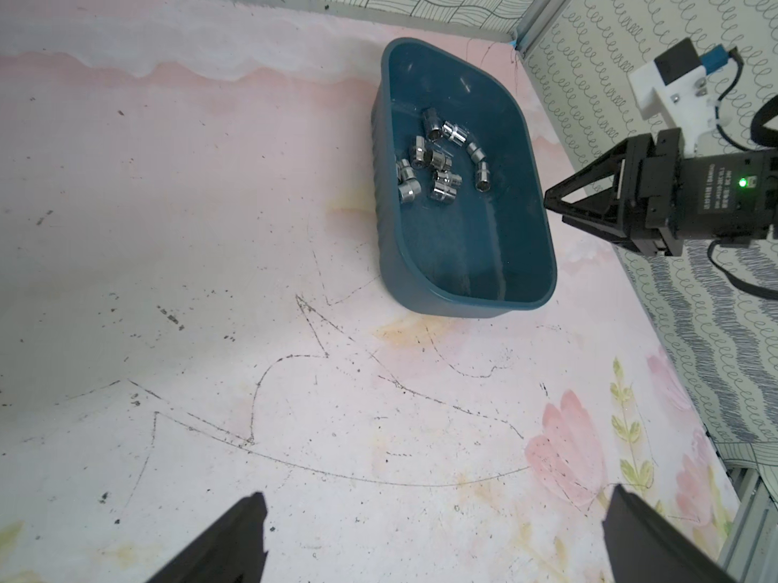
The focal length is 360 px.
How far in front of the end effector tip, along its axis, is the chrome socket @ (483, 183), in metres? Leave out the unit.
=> 0.368
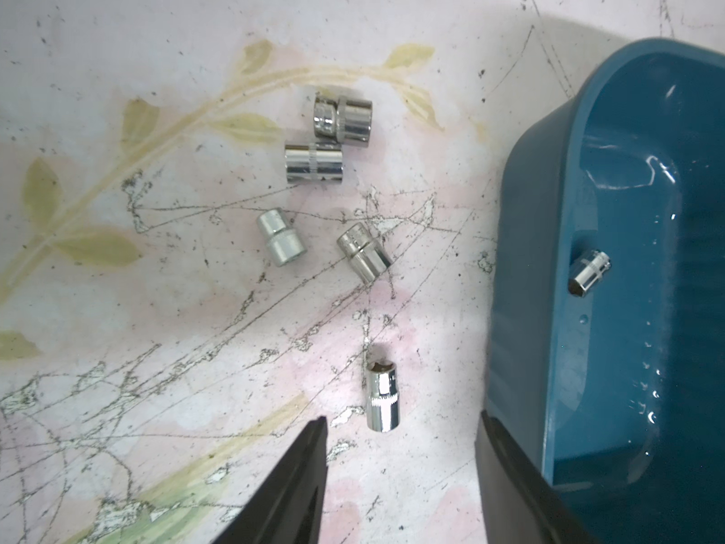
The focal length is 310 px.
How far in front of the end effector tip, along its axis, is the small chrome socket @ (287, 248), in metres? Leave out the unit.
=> 0.064
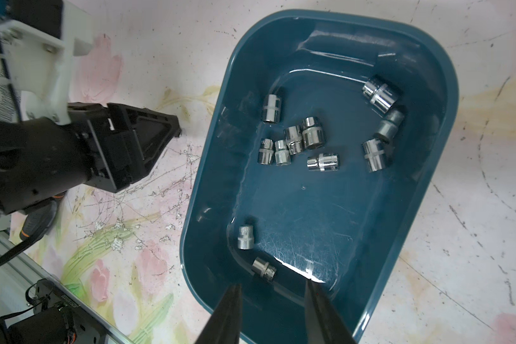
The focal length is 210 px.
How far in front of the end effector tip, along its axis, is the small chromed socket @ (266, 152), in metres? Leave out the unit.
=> 0.147
